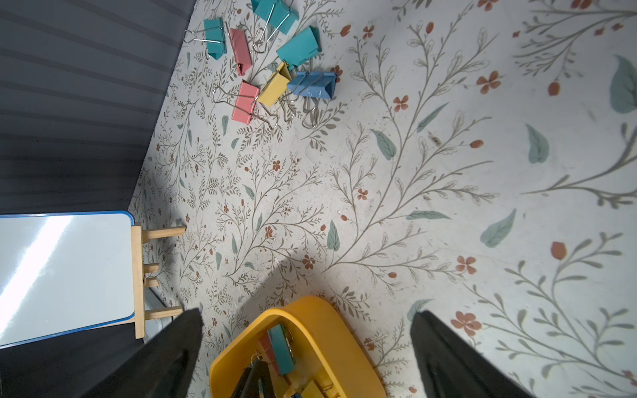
in-plane offset from the gripper's centerline to the yellow clip at pixel (275, 87) (millimetres): 43 left / 75 up
lateral move to align with the blue clip at pixel (315, 85) (millimetres): 5 right
the pink binder clip at pixel (237, 35) vert. offset from the gripper's centerline, wrist cam (millimetres): 135 up
the blue clip at pixel (315, 85) up/down offset (gripper frame) (millimetres): 79 up
the pink binder clip at pixel (237, 35) left-right offset from the jaws (millimetres): 103 left
